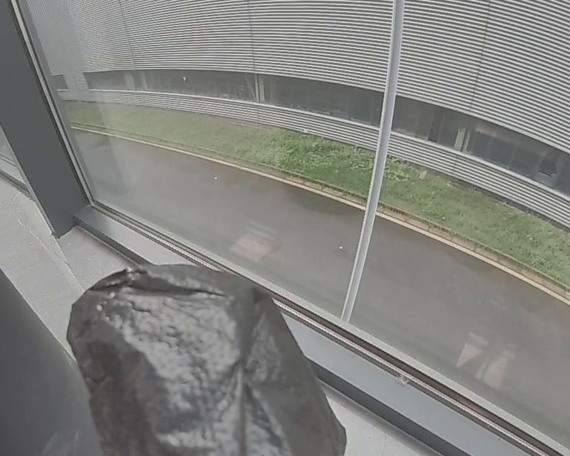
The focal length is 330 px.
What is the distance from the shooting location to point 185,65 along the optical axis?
492mm

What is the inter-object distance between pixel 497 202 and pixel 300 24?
294mm

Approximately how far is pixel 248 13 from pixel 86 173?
28.35 inches

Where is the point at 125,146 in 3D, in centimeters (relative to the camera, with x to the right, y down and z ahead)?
(-35.0, -19.6, 70.0)

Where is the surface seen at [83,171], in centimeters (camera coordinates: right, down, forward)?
(-58.0, -18.7, 87.7)

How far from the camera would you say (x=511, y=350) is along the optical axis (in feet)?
1.385

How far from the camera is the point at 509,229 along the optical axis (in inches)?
14.26

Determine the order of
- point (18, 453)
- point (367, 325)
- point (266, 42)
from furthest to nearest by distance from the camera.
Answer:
point (367, 325)
point (266, 42)
point (18, 453)

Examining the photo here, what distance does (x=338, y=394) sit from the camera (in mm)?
549

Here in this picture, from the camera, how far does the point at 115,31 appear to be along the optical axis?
0.518m

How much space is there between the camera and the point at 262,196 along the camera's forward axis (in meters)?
0.565

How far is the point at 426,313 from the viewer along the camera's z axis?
19.17 inches

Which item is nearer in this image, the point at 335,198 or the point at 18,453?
the point at 18,453

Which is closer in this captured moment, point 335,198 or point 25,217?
point 335,198

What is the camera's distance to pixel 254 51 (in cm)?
42.5

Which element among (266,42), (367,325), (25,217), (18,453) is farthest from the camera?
(25,217)

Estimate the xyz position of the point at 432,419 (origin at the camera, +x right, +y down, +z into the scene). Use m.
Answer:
(0.252, 0.291, 0.472)

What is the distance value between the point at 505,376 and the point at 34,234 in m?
1.285

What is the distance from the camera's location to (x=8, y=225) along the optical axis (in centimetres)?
96.9

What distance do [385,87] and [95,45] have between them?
21.52 inches

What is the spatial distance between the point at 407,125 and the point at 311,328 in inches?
15.18

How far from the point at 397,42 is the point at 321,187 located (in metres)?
0.217

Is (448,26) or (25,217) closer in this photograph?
(448,26)
